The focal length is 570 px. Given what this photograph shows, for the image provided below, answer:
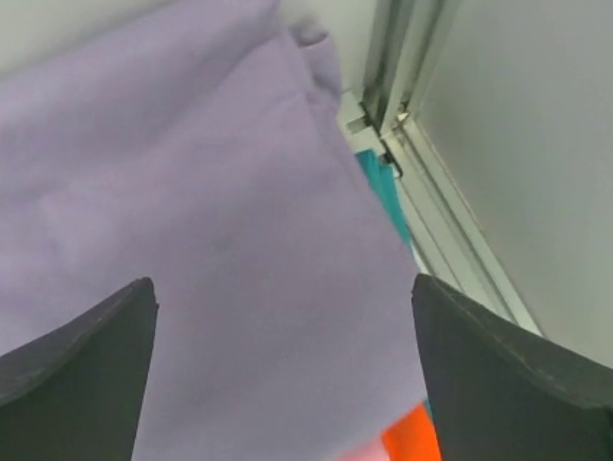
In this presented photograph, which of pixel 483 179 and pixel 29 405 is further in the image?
pixel 483 179

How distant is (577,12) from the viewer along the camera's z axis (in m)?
0.19

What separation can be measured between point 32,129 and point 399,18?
7.31 inches

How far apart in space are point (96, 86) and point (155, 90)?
26mm

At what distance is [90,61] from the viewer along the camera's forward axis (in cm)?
23.6

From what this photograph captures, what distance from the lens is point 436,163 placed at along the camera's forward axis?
0.35 meters

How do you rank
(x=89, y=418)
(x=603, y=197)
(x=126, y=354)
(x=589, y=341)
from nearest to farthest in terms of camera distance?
(x=89, y=418) < (x=126, y=354) < (x=603, y=197) < (x=589, y=341)

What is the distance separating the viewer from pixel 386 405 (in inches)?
9.72

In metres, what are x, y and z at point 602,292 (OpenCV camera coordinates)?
(0.136, 0.028, 0.259)

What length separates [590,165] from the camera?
0.732 feet

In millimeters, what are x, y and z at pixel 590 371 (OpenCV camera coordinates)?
(42, 21, 83)

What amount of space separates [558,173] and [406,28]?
106mm

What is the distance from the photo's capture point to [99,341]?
0.10 meters

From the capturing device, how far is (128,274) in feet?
0.85

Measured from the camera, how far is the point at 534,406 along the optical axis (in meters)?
0.08

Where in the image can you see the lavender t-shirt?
(142,232)

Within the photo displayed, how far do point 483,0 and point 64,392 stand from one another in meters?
0.22

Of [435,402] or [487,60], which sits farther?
[487,60]
